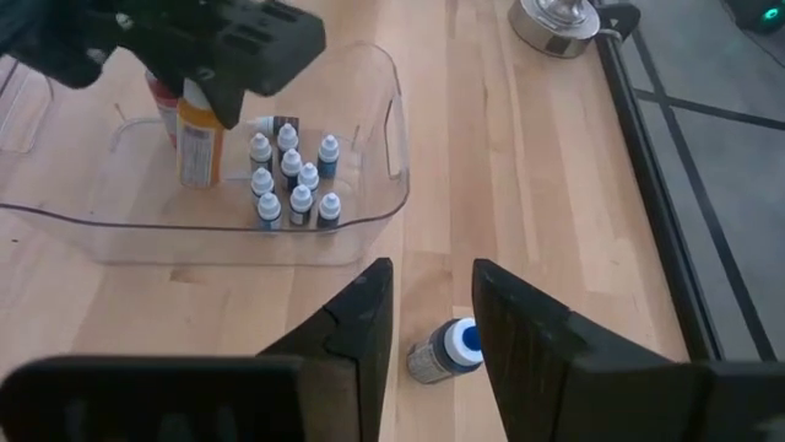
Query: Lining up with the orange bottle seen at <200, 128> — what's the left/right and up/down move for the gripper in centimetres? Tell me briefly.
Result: 14.5 centimetres to the left and 2.0 centimetres up, then it's aligned.
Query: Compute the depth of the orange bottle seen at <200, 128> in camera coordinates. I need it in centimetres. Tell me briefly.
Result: Estimated at 27.5 centimetres.
